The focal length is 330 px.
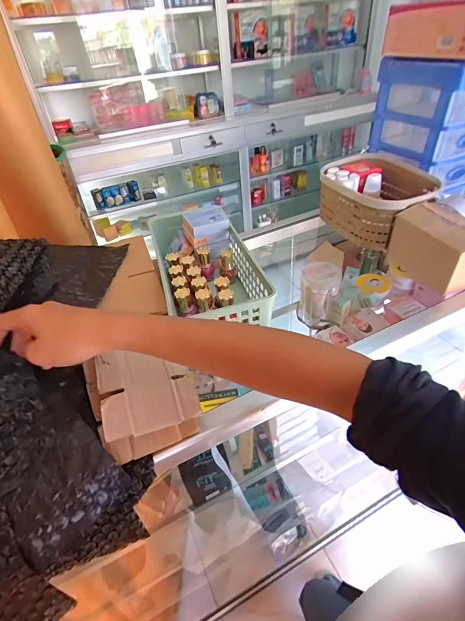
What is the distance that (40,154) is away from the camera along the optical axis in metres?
0.580

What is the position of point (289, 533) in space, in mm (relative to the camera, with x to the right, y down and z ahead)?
(168, 657, 967)

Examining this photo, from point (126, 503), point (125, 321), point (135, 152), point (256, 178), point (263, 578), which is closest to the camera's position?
point (125, 321)

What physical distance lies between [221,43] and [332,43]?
904mm

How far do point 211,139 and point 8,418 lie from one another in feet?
5.545

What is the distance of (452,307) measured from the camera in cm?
50.7

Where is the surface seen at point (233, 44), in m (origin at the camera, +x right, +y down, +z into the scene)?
(0.004, -1.459, 1.801)

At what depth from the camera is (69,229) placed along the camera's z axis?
26.39 inches

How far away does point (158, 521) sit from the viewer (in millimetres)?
812

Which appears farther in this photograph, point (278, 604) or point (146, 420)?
point (278, 604)

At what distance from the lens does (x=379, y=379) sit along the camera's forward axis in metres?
0.261

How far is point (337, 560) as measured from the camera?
1.081m

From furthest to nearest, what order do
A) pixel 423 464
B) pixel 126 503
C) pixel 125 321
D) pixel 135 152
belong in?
pixel 135 152, pixel 126 503, pixel 125 321, pixel 423 464

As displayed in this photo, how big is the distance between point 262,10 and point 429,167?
5.728 ft

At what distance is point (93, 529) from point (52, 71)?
6.445 ft

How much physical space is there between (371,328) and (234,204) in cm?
153.0

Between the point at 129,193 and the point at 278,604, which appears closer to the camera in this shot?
the point at 278,604

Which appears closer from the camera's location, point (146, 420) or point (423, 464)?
point (423, 464)

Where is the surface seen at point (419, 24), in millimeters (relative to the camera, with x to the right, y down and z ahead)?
(302, -461, 530)

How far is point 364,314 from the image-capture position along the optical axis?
0.740 meters

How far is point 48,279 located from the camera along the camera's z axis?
45.6 centimetres

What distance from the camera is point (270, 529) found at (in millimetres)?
973

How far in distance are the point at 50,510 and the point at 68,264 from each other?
0.326 meters
